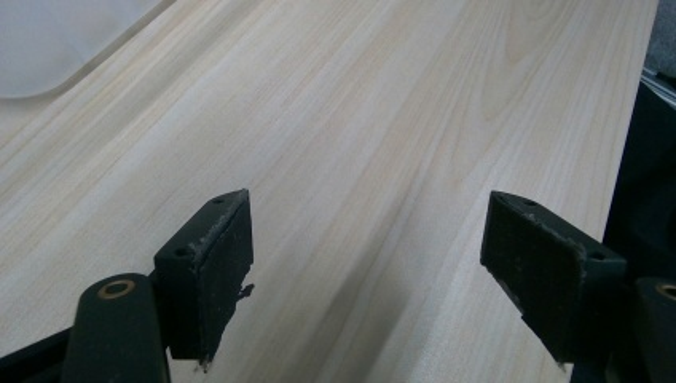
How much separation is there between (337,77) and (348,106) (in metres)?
0.016

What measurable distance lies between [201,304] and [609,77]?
23.2 centimetres

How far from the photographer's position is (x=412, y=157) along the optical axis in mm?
154

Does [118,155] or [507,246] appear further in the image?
[118,155]

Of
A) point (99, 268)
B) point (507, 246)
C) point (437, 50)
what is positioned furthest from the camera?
point (437, 50)

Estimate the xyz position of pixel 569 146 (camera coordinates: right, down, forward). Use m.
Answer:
(0.114, -0.022, 0.169)

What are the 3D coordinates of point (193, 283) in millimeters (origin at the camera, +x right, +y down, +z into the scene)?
(-26, 17, 63)

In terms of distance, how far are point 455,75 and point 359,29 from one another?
54mm

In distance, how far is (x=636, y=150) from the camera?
0.250 m

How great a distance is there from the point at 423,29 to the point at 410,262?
0.406ft

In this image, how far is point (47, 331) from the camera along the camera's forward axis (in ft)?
0.365

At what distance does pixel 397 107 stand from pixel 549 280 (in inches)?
4.29

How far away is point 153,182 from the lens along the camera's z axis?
13.3 centimetres

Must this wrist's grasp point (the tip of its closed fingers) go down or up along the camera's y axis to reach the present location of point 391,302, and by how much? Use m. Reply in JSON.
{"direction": "down", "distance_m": 0.034}

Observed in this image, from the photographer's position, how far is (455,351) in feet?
0.417

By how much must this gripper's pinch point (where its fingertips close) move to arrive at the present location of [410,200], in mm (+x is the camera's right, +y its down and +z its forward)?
(21, -4, 33)

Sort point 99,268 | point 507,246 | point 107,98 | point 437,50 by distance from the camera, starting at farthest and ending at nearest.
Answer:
point 437,50 → point 107,98 → point 99,268 → point 507,246

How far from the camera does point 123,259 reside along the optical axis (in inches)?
4.80

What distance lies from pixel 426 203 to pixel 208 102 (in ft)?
0.338

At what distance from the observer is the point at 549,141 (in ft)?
0.551

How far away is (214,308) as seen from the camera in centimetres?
6.9

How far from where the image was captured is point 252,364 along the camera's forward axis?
0.382ft

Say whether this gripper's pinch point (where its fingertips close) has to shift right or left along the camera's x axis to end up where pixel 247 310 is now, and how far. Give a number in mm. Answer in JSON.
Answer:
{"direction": "left", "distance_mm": 41}

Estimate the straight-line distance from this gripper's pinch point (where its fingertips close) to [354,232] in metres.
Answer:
0.026

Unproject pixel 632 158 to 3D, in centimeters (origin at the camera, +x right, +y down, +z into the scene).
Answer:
(21.2, -2.4, 24.7)

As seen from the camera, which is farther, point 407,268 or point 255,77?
point 255,77

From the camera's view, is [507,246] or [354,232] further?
[354,232]
